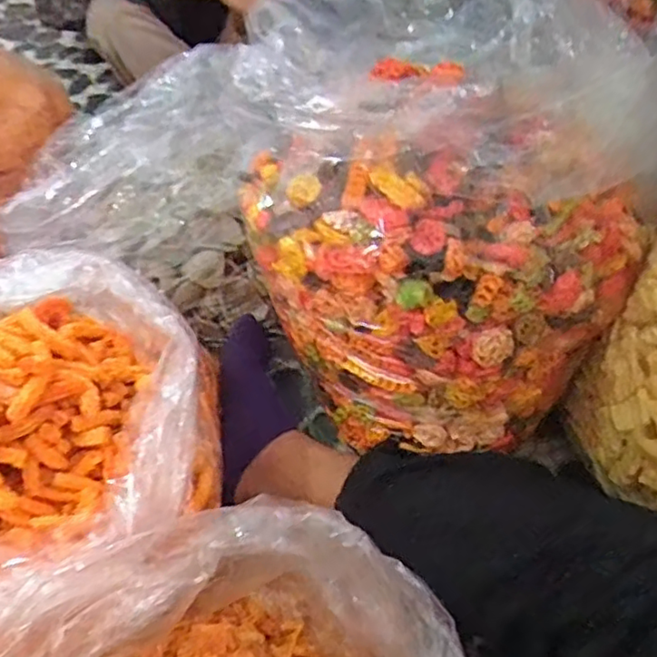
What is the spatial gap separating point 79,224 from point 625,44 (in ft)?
2.096

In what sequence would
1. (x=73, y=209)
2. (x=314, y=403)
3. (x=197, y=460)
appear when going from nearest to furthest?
(x=197, y=460)
(x=73, y=209)
(x=314, y=403)

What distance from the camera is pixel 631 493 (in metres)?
0.619

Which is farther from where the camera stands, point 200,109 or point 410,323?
point 200,109

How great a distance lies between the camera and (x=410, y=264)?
0.520 metres

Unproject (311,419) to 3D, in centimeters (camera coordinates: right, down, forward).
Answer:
(-2.2, 12.1, 83.5)

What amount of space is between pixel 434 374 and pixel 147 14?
0.913 m

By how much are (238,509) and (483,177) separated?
1.037 feet

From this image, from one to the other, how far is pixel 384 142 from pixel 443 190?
0.062 metres

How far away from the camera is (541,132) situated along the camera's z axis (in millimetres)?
481

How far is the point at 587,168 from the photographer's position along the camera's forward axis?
543 mm

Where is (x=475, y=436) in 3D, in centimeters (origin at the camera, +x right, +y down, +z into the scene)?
(15.7, 11.6, 67.7)

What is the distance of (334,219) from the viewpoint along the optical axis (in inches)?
20.59

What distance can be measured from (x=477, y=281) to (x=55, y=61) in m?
1.351

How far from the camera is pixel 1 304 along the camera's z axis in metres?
0.660

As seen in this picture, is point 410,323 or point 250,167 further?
point 250,167

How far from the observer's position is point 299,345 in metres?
0.714

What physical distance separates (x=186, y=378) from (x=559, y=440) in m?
0.465

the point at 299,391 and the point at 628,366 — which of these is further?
the point at 299,391

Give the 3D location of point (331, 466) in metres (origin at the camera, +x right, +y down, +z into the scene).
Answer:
(0.003, 0.153, 0.690)

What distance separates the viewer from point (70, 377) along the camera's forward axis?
56.9 centimetres

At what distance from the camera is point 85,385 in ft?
1.802

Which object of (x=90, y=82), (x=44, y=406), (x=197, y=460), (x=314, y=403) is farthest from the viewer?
(x=90, y=82)
